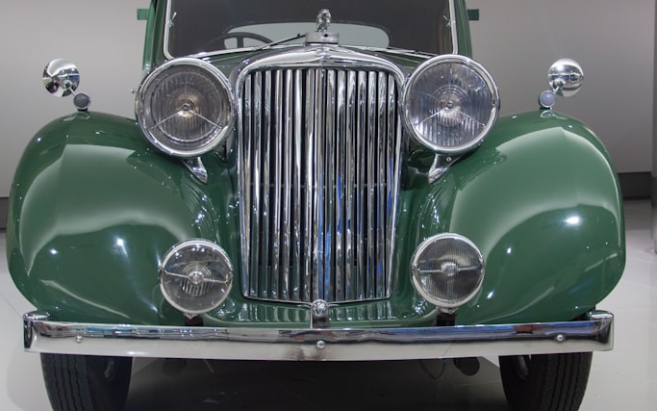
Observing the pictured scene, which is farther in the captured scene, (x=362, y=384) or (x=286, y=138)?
(x=362, y=384)

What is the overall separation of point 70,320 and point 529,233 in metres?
1.33

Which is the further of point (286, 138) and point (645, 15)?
point (645, 15)

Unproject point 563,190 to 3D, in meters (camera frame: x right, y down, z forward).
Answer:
(0.70, -0.05, 2.68)

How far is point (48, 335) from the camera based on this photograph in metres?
2.40

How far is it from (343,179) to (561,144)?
698 millimetres

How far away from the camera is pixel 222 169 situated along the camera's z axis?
286 cm

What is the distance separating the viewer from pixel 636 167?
9.87 metres

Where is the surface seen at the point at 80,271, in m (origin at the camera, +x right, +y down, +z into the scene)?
(-0.69, 0.18, 2.48)

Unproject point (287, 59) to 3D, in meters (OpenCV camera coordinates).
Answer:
(-0.13, -0.46, 2.81)

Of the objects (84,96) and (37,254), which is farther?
(84,96)

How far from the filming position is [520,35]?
358 inches

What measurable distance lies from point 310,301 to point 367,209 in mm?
341

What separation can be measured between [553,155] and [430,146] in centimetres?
38

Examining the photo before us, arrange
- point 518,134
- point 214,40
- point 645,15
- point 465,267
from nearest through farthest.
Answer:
point 465,267
point 518,134
point 214,40
point 645,15

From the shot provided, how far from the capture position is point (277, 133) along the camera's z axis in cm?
278

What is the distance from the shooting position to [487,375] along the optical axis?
356 cm

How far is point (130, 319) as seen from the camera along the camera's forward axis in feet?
8.12

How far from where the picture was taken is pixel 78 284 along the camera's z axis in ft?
8.12

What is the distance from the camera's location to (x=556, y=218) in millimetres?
2617

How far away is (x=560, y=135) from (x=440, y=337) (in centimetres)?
86

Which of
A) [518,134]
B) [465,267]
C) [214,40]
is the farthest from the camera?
[214,40]

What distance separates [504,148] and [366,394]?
1.08 m
